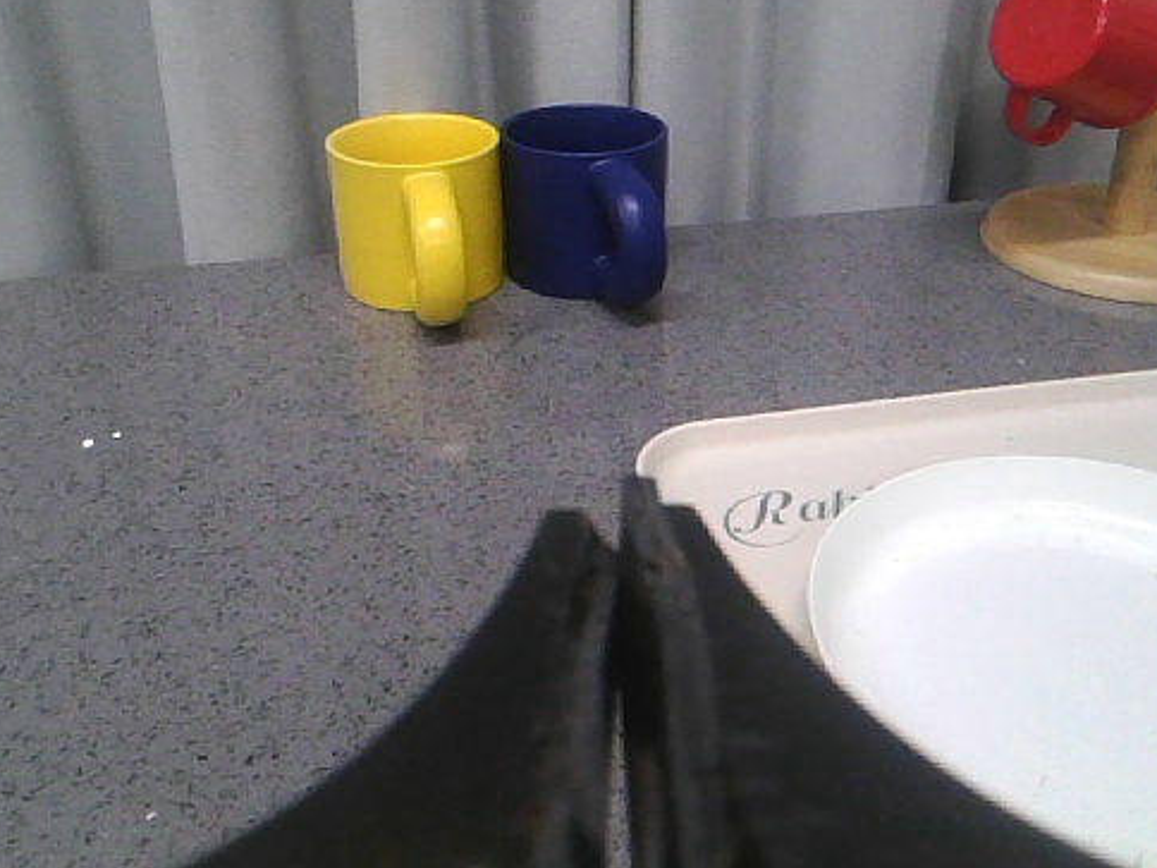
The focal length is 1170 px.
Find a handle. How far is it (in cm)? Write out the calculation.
Location: (429, 190)
Opposite edges: (428, 174), (443, 324)
Size in pixels = √((443 − 428)² + (324 − 174)²) = 151 px
Real size ≈ 7.2 cm
Distance = focal length × real size ÷ size in pixels = 1170 × 7.2 ÷ 151 = 55.8 cm
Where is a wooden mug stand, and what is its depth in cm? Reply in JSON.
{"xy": [1124, 240], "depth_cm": 64.8}
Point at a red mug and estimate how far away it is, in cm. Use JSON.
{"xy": [1086, 37], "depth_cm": 53.6}
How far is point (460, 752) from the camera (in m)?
0.07
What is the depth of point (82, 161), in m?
0.66
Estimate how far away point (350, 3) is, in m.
0.64
